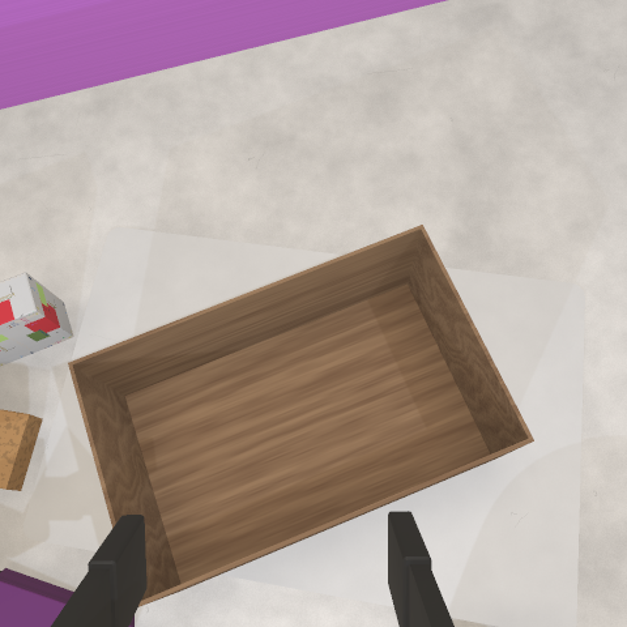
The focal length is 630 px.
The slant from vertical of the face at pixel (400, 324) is 90 degrees.
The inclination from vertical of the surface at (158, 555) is 0 degrees.
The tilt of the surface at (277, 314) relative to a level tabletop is 90 degrees.
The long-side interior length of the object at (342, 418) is 8.7 inches.
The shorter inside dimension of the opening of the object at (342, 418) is 5.3 inches.
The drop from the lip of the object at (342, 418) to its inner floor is 3.6 inches.
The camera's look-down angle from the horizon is 71 degrees.
